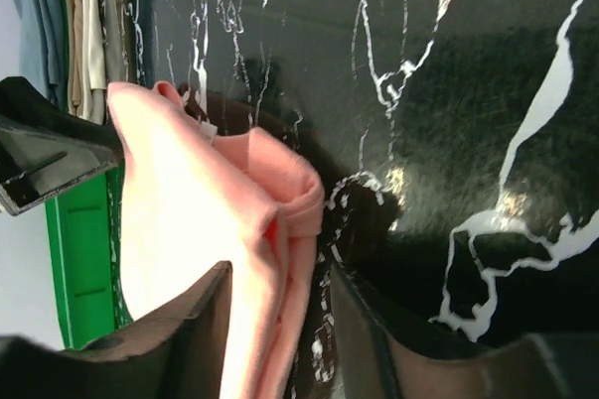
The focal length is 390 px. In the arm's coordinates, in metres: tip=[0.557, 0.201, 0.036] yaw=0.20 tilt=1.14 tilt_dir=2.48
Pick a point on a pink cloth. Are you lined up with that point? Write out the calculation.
Pink cloth: at (244, 199)
Going straight down, the gripper lands at: (280, 269)
Gap right in the picture: about -0.007 m
Gap up in the picture: about 0.027 m
Picture right, in the arm's axes = (cos(yaw), sin(yaw)) = (cos(0.20), sin(0.20)) = (0.980, 0.199)
Picture up, in the arm's axes = (-sin(yaw), cos(yaw)) = (-0.199, 0.980)
Move = gap right * picture right + gap up * picture up = -0.007 * (0.980, 0.199) + 0.027 * (-0.199, 0.980) = (-0.012, 0.025) m
Goal = tip + move = (0.557, 0.201) + (-0.012, 0.025) = (0.545, 0.226) m
Distance to move = sqrt((-0.012)^2 + 0.025^2) = 0.028 m
Lined up (within 0.02 m)? 0.028 >= 0.02, so no
